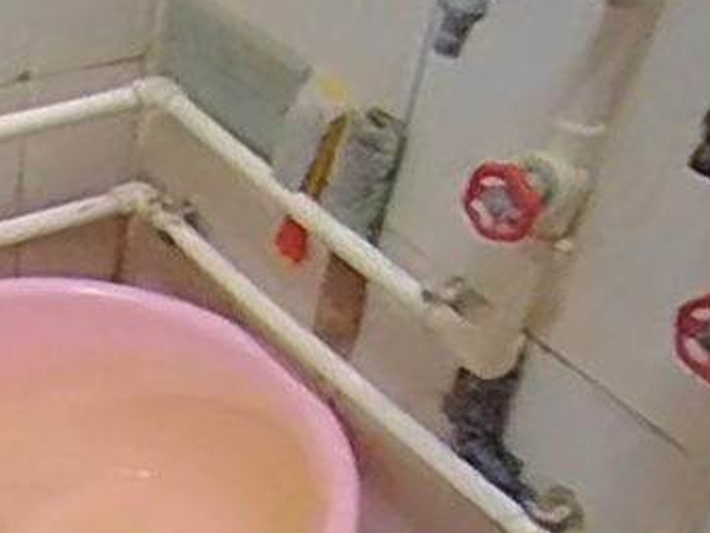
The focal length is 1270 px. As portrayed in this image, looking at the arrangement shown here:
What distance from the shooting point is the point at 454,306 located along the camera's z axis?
3.144 ft

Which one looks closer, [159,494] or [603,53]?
[603,53]

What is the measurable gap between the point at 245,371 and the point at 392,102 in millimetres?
279

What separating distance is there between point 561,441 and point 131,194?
1.578 feet

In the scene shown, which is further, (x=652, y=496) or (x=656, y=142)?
(x=652, y=496)

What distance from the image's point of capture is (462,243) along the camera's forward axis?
36.76 inches

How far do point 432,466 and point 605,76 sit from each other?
1.162ft

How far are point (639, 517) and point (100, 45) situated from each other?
2.178 ft

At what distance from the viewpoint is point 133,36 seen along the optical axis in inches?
46.84

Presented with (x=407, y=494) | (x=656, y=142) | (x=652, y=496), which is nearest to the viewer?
(x=656, y=142)

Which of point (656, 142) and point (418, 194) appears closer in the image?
point (656, 142)

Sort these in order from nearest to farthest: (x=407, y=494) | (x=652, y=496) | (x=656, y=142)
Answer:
1. (x=656, y=142)
2. (x=652, y=496)
3. (x=407, y=494)

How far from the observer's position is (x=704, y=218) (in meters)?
0.760

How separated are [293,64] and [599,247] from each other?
0.319 m

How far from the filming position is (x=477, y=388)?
940 millimetres

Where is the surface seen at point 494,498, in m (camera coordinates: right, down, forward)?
(0.101, 0.171, 0.951)

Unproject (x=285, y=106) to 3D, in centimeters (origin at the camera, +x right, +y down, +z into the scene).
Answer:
(-5.8, -13.0, 104.7)

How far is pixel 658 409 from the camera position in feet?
2.865

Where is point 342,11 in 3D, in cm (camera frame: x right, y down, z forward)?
(-1.1, -19.3, 98.3)

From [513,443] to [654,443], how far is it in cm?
10.9

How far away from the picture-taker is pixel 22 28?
4.161 feet

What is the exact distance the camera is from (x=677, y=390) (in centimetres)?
85.4

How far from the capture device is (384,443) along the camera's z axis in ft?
3.364
